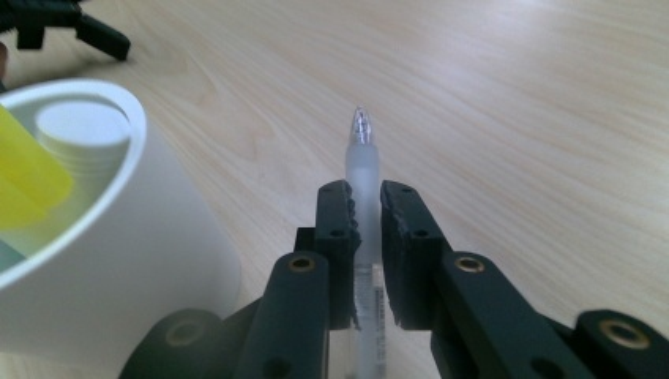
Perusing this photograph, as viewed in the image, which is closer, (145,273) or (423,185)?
(145,273)

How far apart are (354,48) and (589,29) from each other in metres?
0.19

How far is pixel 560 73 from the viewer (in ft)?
0.80

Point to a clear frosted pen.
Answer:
(363, 158)

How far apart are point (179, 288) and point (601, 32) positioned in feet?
1.12

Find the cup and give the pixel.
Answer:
(119,261)

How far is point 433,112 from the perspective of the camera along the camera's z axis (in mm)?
232

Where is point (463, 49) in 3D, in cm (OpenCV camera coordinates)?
(10.3, -11.1, 27.1)

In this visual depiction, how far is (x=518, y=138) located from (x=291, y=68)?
17.7 centimetres

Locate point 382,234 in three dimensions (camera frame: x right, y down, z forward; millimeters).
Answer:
(13, 12, 94)

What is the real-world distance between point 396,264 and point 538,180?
0.15 metres

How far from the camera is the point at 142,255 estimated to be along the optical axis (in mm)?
102

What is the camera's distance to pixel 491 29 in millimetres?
284

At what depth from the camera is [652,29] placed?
26.2cm

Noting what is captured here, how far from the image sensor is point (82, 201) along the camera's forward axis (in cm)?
10.3

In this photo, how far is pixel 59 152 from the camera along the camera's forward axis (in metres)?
0.10

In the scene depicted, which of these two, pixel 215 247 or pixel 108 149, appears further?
pixel 215 247

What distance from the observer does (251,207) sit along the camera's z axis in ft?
0.66

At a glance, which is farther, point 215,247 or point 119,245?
point 215,247
